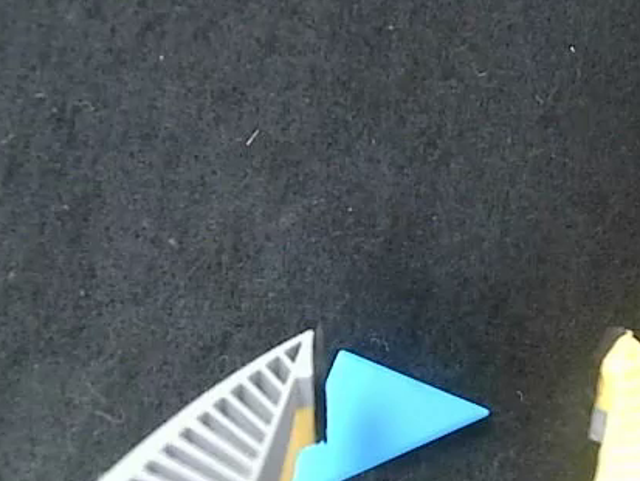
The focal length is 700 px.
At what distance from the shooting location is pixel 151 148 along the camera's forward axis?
0.517 feet

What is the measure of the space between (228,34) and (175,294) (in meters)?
0.059

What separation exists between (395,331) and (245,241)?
3.9 cm

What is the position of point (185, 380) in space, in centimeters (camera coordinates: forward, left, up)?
(15.3, 2.9, -3.0)

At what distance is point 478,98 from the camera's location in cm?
15.9

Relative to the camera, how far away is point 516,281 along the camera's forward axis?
156 mm

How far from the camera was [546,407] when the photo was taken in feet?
0.503

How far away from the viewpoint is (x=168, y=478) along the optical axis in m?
0.093

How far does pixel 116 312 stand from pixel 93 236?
0.017 m

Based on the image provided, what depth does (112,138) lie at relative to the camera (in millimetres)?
158

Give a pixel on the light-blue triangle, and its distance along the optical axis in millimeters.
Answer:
(380, 418), 148 millimeters

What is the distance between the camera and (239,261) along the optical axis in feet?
0.510

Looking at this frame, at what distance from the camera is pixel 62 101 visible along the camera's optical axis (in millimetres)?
158

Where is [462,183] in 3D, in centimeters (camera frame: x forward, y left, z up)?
(15.7, -3.2, 1.3)

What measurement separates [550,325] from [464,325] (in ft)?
0.064
